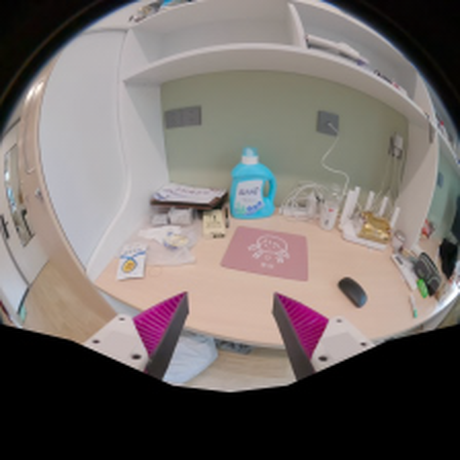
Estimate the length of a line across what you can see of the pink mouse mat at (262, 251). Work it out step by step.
Real size ≈ 25.4 cm
Edge pixels: (228, 247), (306, 258)
Apparent size = √((306 − 228)² + (258 − 247)²) = 79 px
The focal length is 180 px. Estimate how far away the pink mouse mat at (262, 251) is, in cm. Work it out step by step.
Depth = focal length × real size ÷ apparent size = 180 × 25.4 ÷ 79 = 57.9 cm
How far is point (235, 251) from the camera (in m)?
0.572
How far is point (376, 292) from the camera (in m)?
0.384
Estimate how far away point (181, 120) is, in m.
0.652
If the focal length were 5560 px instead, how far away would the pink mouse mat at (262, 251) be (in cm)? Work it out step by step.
Depth = focal length × real size ÷ apparent size = 5560 × 25.4 ÷ 79 = 1787.6 cm
